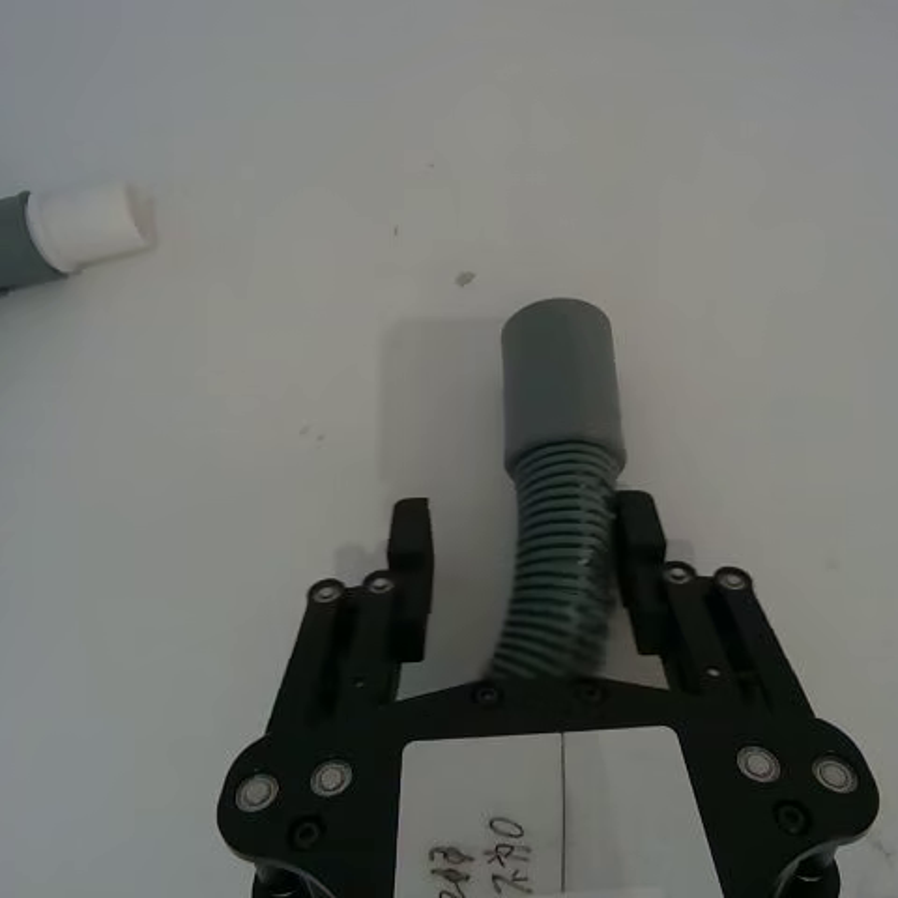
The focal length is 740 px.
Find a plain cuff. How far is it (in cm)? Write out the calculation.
Pixel: (560, 384)
Opposite edges: (504, 386), (616, 382)
Span in pixels = √((616 - 504)² + (386 - 382)²) = 112 px
Physical span ≈ 2.7 cm
Depth = focal length · physical span / span in pixels = 740 · 2.7 / 112 = 17.8 cm
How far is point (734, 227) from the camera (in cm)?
21.0
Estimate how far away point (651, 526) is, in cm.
15.7
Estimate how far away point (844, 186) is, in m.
0.215
